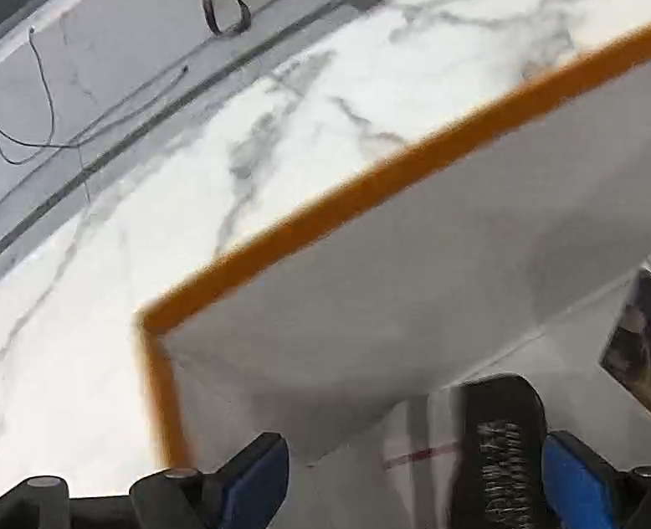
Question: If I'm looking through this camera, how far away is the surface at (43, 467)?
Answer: Roughly 12.3 inches from the viewpoint.

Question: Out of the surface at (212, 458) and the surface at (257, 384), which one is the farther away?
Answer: The surface at (257, 384) is further away.

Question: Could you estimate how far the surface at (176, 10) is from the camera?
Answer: The camera is 57.0 inches from the surface at (176, 10).

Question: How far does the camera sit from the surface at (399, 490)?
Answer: About 8.0 inches.

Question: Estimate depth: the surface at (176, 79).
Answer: The surface at (176, 79) sits about 58.0 inches away.

